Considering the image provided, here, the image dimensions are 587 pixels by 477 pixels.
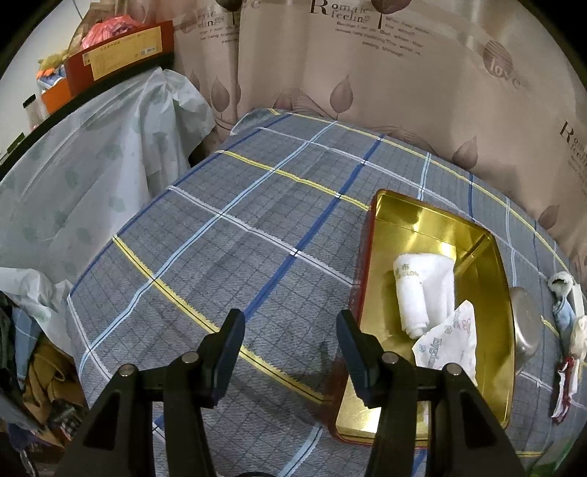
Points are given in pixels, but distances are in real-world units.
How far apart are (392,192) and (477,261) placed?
0.156 meters

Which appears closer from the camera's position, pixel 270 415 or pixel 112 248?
pixel 270 415

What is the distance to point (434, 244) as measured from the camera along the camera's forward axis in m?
0.242

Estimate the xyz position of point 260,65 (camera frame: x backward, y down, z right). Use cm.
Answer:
(-35.0, -39.5, -6.2)

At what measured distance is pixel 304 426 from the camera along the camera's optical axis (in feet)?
0.444

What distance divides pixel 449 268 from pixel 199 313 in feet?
0.781

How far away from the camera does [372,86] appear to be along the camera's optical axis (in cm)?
33.4

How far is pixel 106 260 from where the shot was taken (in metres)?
0.212

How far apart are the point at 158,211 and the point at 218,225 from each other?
0.095 metres

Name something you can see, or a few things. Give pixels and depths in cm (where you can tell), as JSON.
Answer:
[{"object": "gold tin", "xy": [371, 264]}, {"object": "rolled towel", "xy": [421, 293], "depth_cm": 17.2}]

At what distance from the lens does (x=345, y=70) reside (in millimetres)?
338

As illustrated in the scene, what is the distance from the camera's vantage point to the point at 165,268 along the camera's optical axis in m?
0.212

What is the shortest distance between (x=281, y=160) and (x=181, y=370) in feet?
1.056

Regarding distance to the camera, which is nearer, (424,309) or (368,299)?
(424,309)

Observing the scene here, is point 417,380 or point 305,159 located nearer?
point 417,380

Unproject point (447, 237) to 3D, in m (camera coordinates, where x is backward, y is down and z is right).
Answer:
(-0.236, -0.019, 0.201)

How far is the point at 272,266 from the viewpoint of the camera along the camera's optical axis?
0.220 m

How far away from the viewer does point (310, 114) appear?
17.52 inches
